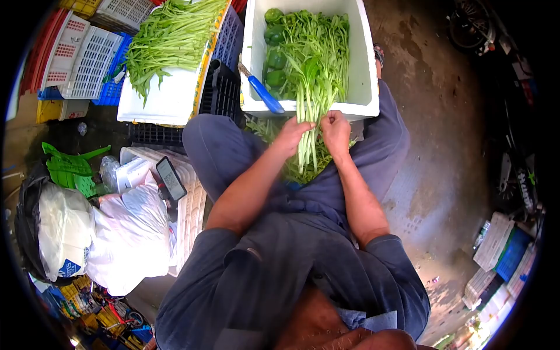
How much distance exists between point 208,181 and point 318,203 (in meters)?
0.29

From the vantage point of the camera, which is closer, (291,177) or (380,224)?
(380,224)

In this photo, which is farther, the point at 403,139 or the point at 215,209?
the point at 403,139

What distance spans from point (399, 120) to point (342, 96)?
31.0 cm

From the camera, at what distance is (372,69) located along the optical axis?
1.501 feet

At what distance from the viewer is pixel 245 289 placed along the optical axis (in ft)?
0.59

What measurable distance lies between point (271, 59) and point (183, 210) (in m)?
0.74

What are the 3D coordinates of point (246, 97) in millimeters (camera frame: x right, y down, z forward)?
(-90, -220, 517)

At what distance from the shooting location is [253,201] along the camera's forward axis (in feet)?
1.26

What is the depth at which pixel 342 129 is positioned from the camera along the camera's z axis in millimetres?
411

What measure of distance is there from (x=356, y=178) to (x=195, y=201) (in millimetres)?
701

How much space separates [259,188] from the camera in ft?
1.32

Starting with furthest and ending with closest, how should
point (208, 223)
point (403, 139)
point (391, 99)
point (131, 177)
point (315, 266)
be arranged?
point (131, 177)
point (391, 99)
point (403, 139)
point (208, 223)
point (315, 266)

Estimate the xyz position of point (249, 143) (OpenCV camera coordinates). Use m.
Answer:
(-0.076, -0.072, 0.501)

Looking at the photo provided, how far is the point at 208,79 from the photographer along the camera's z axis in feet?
1.75

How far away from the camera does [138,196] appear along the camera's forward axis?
0.57 m

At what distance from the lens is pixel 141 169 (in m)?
0.62

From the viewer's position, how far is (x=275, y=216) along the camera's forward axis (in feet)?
1.25

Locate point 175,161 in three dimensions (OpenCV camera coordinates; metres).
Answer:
(-0.438, -0.032, 0.689)

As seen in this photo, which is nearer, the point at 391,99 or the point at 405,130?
the point at 405,130

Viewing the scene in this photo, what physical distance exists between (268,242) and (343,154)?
0.902ft

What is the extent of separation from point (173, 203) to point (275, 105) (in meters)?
0.61

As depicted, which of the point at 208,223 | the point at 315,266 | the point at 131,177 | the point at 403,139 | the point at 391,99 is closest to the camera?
the point at 315,266
